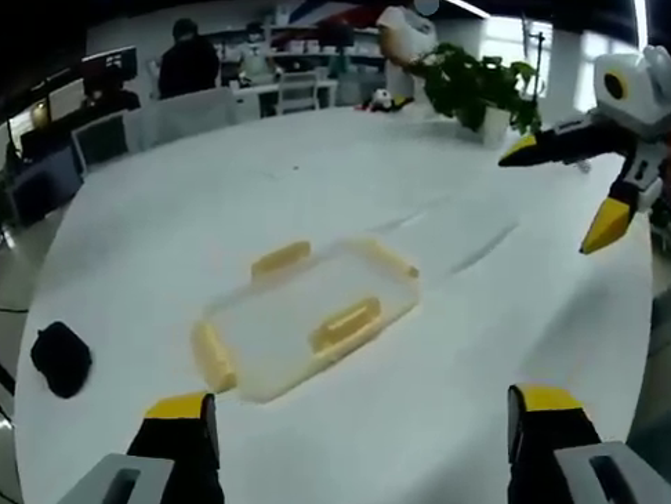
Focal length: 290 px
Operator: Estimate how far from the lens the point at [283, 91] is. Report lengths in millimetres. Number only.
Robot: 2598
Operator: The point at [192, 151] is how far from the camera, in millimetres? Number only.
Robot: 693
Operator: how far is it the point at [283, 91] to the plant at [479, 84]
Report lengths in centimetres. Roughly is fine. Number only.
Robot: 248
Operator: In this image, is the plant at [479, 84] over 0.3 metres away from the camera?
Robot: Yes
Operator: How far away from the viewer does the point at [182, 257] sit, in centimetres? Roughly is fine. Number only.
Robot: 31
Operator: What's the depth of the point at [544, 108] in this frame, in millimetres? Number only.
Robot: 3646
